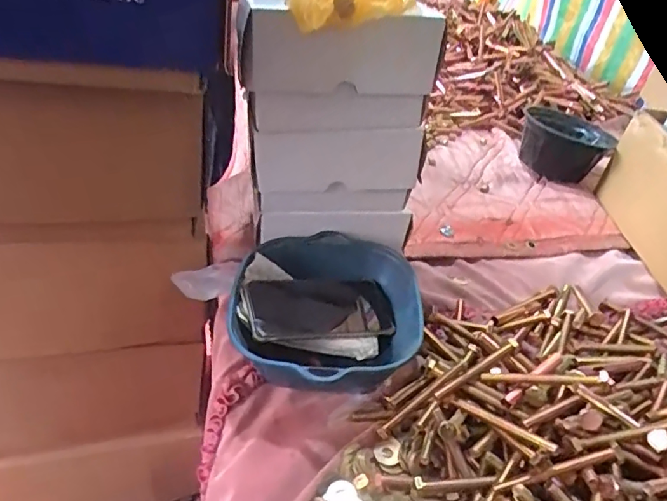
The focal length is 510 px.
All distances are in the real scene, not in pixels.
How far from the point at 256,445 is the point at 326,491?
76 millimetres

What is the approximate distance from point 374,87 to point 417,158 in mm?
95

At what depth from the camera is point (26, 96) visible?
37.5 centimetres

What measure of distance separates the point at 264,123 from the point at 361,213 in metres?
0.156

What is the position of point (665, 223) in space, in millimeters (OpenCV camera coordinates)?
(454, -37, 695)

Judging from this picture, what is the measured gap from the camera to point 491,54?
42.17 inches

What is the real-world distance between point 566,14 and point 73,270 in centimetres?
146.5

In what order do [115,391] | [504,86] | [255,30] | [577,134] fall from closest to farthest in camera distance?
[255,30] < [115,391] < [577,134] < [504,86]

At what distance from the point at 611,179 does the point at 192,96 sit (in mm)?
701

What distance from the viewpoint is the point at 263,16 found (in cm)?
44.3

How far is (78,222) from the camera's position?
480 mm

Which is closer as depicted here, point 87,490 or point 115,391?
point 115,391

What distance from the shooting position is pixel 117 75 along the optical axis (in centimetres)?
36.7

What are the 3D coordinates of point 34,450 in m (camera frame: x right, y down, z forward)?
(-0.403, 0.269, 0.686)

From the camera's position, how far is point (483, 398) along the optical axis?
468 mm

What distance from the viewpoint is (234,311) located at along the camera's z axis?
497mm

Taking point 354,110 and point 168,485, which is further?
point 168,485

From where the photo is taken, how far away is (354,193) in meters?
0.550

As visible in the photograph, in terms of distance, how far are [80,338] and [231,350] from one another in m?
0.180

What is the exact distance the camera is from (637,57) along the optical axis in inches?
47.17

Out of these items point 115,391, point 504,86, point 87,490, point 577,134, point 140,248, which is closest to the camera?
point 140,248

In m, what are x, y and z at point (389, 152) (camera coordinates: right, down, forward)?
(0.058, -0.102, 0.527)

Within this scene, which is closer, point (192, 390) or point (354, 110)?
point (354, 110)
